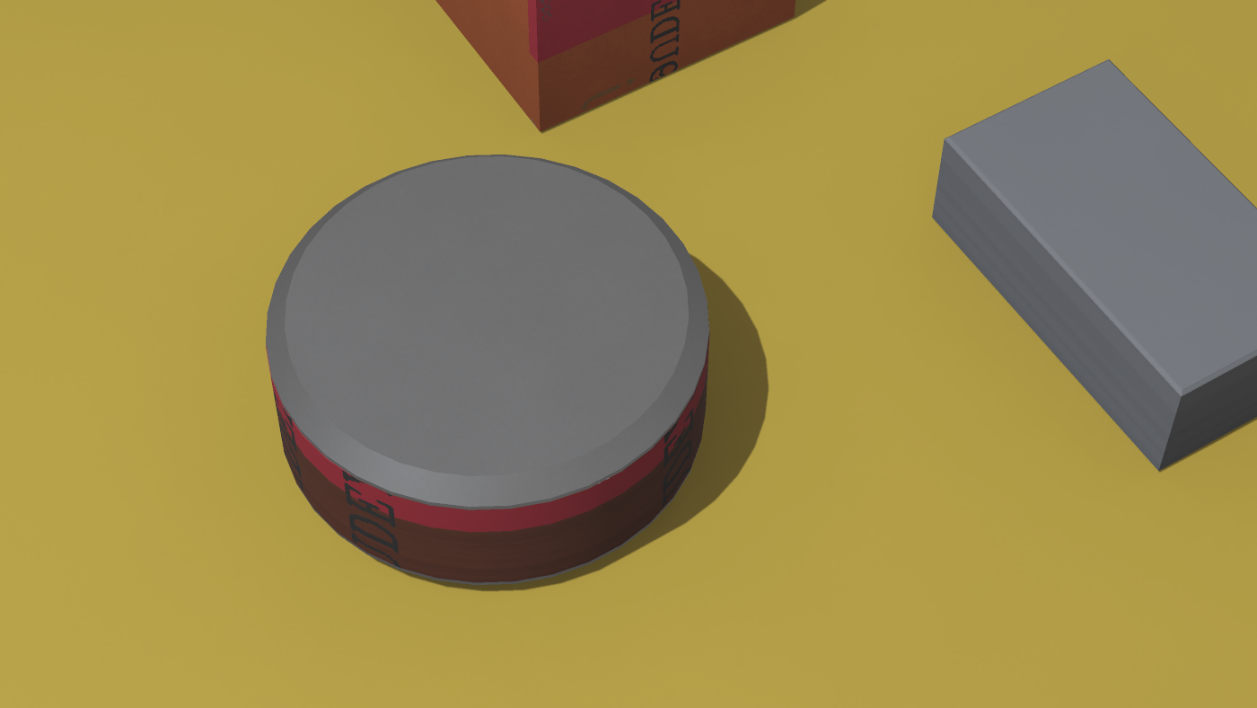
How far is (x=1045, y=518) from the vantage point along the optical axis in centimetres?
50.7

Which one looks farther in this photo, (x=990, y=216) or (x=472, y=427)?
(x=990, y=216)

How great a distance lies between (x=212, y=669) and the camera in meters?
0.486

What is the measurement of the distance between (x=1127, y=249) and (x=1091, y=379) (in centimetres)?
2.8

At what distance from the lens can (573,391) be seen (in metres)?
0.482

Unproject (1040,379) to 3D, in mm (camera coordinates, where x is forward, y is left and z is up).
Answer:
(528, -84, -5)

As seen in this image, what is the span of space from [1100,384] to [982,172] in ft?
0.160

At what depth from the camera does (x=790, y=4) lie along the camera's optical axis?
22.96 inches

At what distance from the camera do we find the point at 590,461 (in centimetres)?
47.4

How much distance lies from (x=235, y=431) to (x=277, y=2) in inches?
4.70

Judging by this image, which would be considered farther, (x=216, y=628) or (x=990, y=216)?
(x=990, y=216)

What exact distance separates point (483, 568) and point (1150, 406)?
0.134 metres

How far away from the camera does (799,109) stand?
1.875 ft

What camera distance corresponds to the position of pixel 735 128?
1.864 ft

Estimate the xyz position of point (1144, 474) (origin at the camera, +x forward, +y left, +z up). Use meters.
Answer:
(0.514, -0.102, -0.024)

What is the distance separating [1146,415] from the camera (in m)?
0.508

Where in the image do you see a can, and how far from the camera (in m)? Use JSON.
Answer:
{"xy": [489, 367], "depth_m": 0.485}
